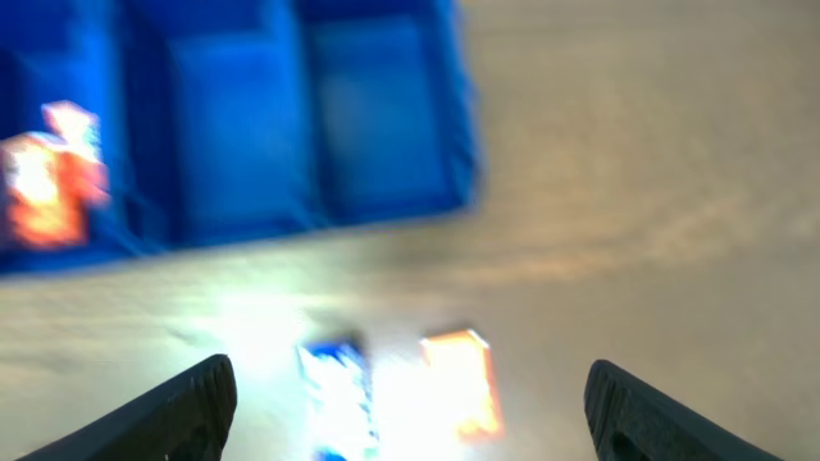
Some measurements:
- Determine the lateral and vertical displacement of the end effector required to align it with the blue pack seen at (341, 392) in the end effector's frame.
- 2 inches to the left and 5 inches down to line up with the blue pack seen at (341, 392).
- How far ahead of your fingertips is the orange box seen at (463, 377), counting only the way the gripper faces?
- Approximately 6 inches.
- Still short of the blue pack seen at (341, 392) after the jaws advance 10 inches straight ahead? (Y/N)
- N
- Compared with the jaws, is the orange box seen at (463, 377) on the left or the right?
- Right, as far as I can tell.
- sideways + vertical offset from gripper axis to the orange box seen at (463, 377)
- The in-plane displacement from the gripper axis to the orange box seen at (463, 377) amounts to 1 inch to the right and 6 inches down.
